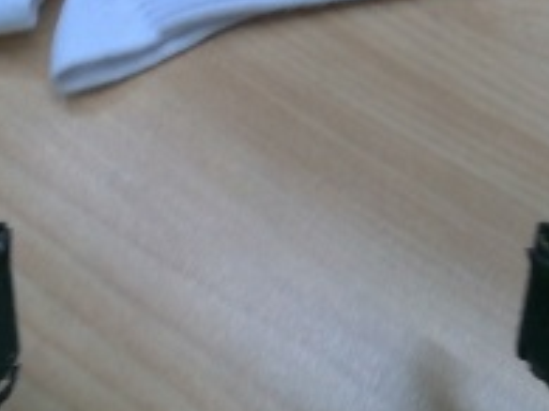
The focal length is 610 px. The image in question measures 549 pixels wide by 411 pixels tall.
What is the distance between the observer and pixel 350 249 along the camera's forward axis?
14.6 cm

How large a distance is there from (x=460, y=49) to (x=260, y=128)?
0.193 ft

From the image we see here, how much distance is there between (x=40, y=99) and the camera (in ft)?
0.548

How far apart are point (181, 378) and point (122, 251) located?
34 mm

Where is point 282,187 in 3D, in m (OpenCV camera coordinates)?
(0.002, -0.004, 0.154)

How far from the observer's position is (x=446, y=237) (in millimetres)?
147

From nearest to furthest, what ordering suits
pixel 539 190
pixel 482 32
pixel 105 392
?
pixel 105 392 < pixel 539 190 < pixel 482 32

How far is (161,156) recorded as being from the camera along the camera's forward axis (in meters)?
0.158

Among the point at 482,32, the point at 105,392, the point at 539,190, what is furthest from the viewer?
the point at 482,32

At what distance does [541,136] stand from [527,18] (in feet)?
0.125

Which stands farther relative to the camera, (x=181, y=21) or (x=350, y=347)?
(x=181, y=21)

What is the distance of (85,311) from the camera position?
0.459 feet

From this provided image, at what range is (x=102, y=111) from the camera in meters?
0.165

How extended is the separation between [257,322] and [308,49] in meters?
0.078

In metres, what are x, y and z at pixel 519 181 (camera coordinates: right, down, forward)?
(0.058, -0.006, 0.153)

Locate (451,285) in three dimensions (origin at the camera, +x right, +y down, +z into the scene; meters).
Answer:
(0.039, 0.018, 0.142)

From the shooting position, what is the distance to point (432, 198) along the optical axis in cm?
15.2

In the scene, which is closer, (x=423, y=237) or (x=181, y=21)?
(x=423, y=237)

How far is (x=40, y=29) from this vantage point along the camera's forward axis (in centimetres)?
17.8

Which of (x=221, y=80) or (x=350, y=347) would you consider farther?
(x=221, y=80)

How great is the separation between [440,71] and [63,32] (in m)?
0.102

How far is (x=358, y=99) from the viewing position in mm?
165

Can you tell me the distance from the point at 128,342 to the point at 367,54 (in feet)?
0.325
